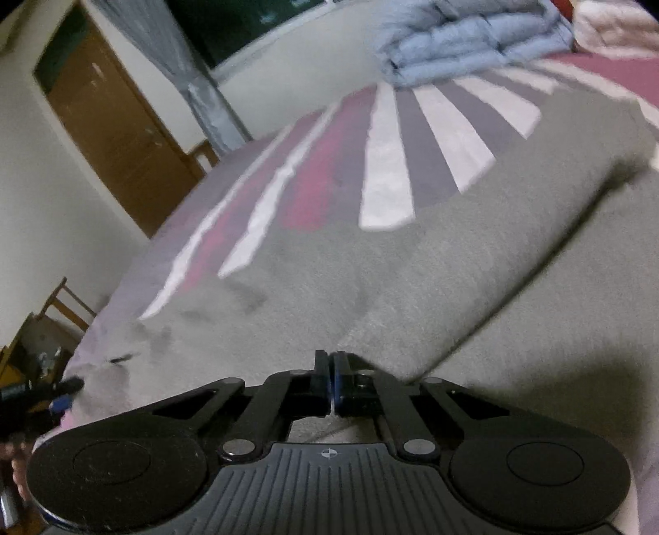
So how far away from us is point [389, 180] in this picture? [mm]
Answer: 330
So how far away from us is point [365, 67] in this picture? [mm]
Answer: 1258
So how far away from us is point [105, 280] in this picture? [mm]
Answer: 1853
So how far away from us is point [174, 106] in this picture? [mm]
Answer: 1444
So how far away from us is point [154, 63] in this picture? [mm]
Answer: 1183
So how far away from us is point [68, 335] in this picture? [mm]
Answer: 1387
